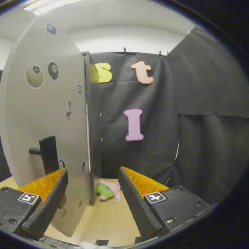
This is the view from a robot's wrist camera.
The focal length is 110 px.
**how far away is the spot at 93,200 from the spot at 152,84
In centimeters, please. Roughly is fine. Tell me briefly.**
About 113 cm, straight-line.

**How far does the camera sit from the spot at 152,84? In centimeters, please. Roughly is fine. Tell me briefly.**
About 98 cm.

**Quick sanity check: the spot at 109,64 more than 75 cm out from the camera?**
Yes.

**Depth reading at the spot at 93,200? In centimeters, please. Roughly is fine. Tell me briefly.**
51 cm, roughly.

**Say the depth of the spot at 162,152. In centimeters, please. Roughly is fine. Answer in a sentence.**
I'd estimate 103 cm.

**What's the camera depth reading for the spot at 164,78? In centimeters, please. Roughly is fine. Tell me briefly.**
Somewhere near 99 cm.

**Give me the depth of the spot at 135,140. In centimeters, please. Roughly is fine. Tell me briefly.**
Estimated at 100 cm.

**depth from camera for the spot at 164,128
In centimeters, please. Roughly is fine. Answer in a sentence.**
It's roughly 102 cm from the lens.

